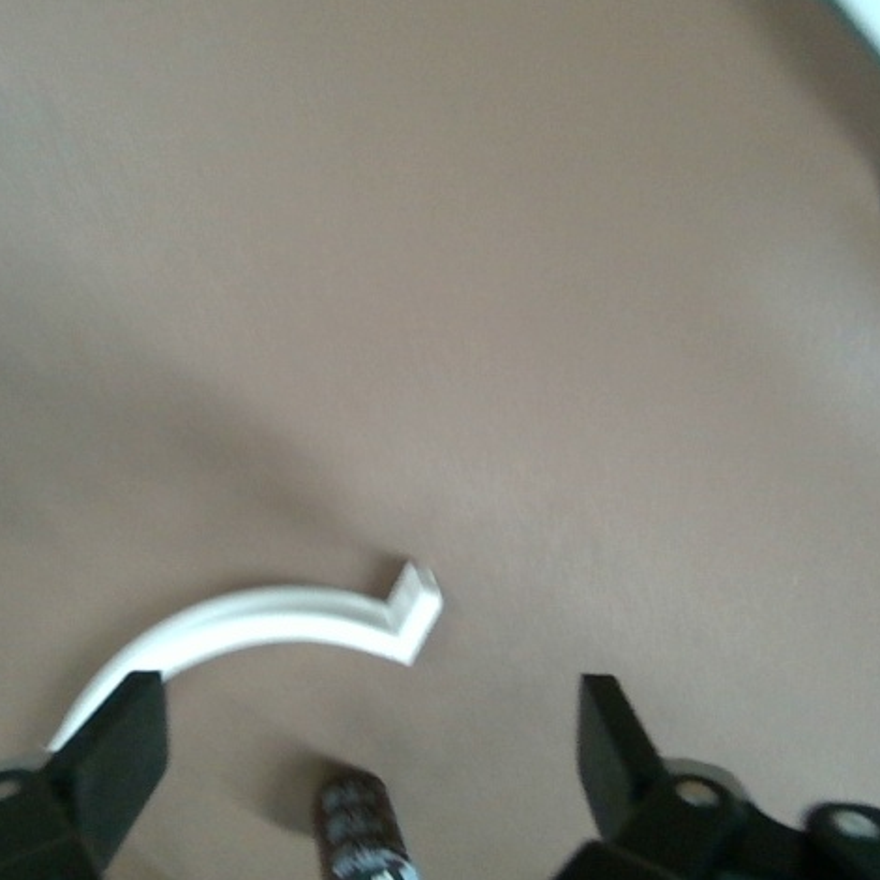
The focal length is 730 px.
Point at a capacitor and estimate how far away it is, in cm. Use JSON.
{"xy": [362, 828], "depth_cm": 22.9}
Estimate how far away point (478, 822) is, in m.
0.27
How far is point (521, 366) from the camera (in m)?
0.26
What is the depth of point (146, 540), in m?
0.23
